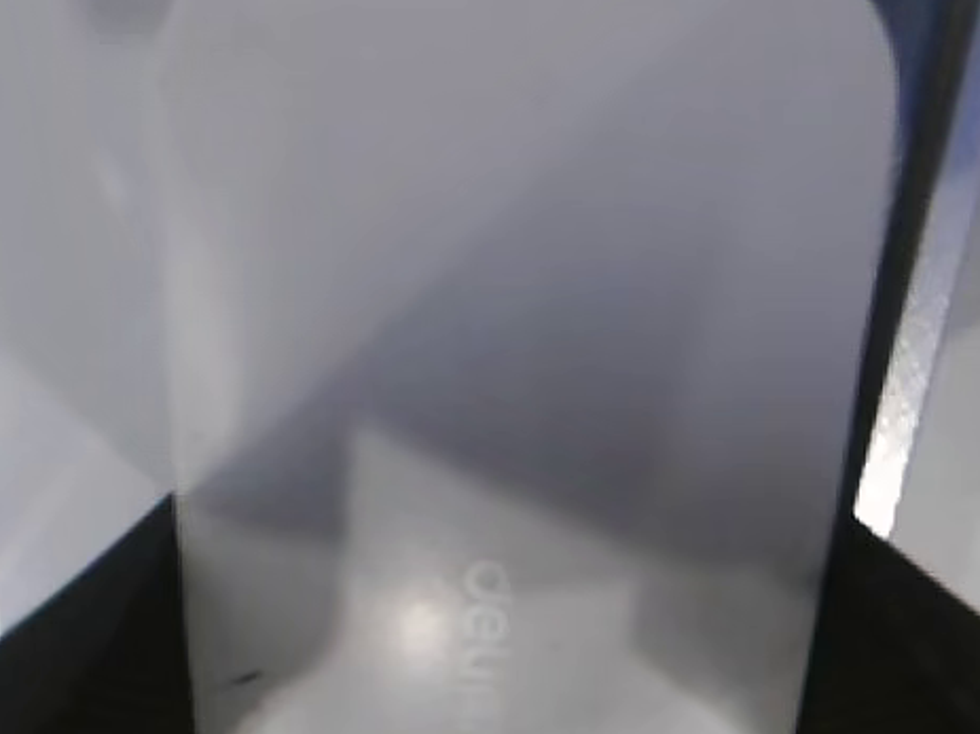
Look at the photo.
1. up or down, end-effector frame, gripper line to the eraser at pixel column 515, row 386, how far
Nudge it 1.2 inches up.
